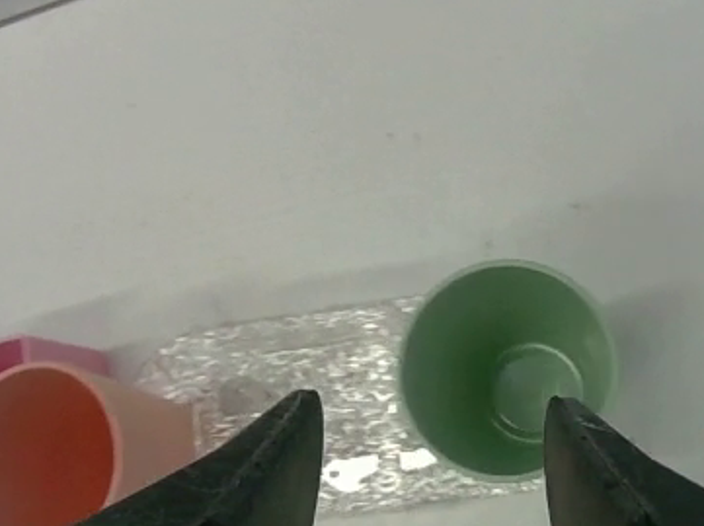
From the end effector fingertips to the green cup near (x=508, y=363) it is 27.6 cm.
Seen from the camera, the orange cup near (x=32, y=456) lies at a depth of 37.5 cm.
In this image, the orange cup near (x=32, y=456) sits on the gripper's left.
